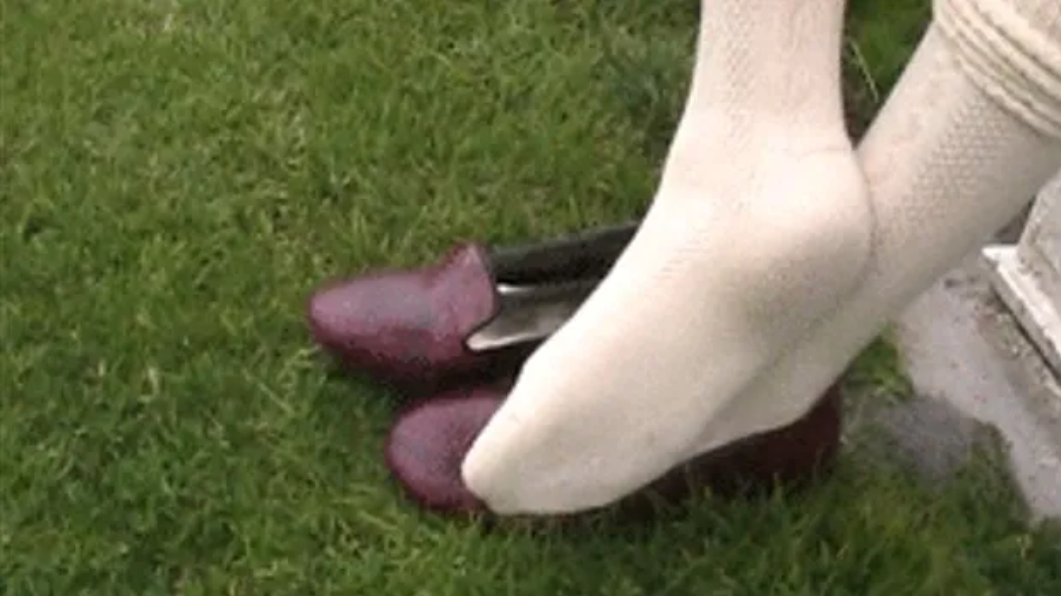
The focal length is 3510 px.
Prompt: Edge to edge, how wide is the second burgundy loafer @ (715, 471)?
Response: roughly 0.09 m

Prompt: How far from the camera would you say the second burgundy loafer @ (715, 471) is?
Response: roughly 1.96 m

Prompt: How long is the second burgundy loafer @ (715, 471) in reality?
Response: roughly 0.25 m

